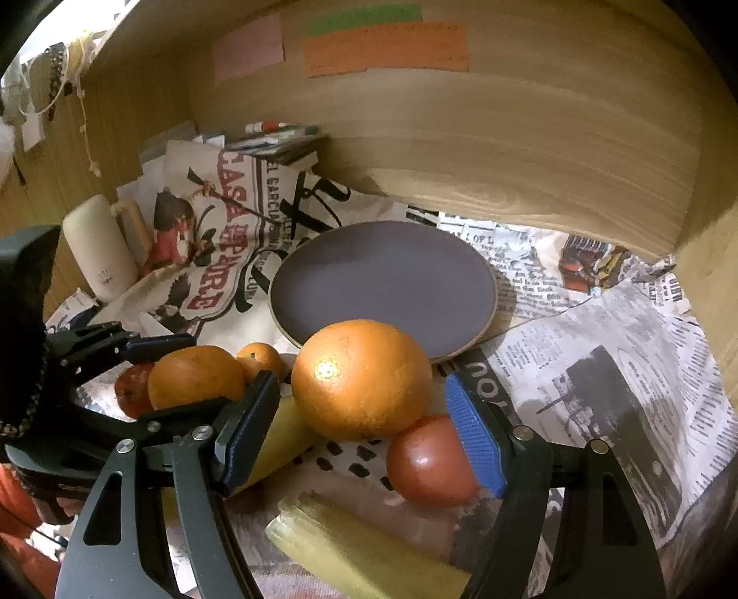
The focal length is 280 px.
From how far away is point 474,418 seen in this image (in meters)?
0.08

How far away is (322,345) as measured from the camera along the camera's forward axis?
0.12 m

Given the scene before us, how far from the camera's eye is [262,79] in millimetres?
297

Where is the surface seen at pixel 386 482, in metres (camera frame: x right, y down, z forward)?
(0.014, 0.096, 0.133)

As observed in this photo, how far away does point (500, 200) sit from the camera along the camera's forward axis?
29.7 cm

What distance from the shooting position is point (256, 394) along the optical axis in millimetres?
94

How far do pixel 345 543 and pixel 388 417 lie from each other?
0.192 ft

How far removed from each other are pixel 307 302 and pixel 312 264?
0.06 meters

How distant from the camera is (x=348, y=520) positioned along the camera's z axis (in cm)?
9.8

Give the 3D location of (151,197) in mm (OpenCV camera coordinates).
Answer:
(-307, -158, 312)

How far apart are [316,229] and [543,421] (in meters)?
0.31

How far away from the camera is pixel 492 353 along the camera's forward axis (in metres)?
0.19

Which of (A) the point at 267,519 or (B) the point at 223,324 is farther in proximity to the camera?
(B) the point at 223,324

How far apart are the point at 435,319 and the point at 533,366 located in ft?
0.28

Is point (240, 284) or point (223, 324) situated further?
point (240, 284)

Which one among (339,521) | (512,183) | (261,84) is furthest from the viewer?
(261,84)

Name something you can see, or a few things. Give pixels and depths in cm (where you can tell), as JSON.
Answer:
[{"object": "dark round plate", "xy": [383, 281], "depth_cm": 26.1}, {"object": "yellow banana", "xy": [281, 437], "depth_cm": 13.0}, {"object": "printed cloth bag", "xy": [217, 230], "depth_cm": 32.3}, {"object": "smooth red tomato", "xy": [429, 465], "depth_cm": 10.6}, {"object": "cream mug", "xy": [99, 244]}, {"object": "newspaper-covered tabletop", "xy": [599, 368], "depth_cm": 16.4}]

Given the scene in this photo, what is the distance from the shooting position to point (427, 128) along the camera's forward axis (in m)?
0.28
